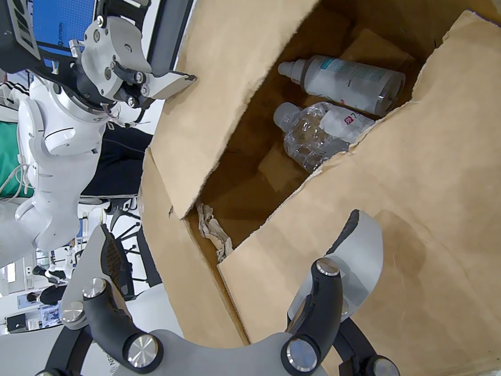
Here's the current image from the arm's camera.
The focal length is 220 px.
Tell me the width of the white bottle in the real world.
40 millimetres.
